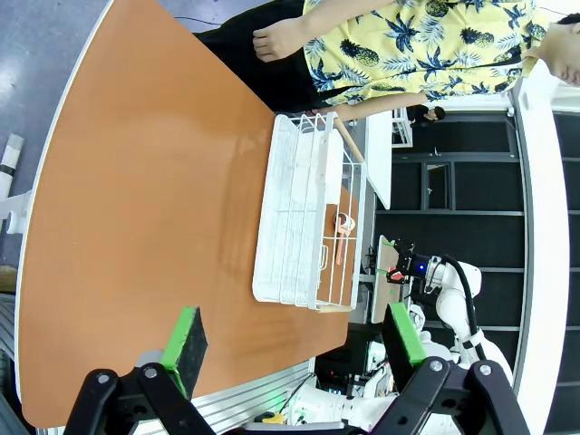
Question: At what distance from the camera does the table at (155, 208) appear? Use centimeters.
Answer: 43.6

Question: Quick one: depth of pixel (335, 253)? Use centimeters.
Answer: 108.5

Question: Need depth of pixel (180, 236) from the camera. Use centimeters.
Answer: 48.2

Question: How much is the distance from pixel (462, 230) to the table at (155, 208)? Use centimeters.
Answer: 393.2

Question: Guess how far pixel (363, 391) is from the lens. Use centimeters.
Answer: 182.1

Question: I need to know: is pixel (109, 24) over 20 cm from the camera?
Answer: yes

